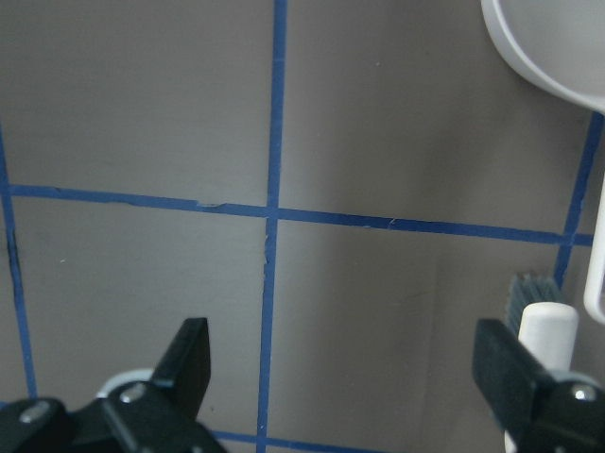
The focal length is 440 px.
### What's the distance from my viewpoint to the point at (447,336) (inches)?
14.6 inches

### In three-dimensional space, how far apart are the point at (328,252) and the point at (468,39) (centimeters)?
19.4 centimeters

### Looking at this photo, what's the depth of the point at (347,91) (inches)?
13.1 inches

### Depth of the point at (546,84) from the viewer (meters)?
0.286 meters

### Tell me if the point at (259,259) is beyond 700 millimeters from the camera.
no

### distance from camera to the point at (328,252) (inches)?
14.3 inches

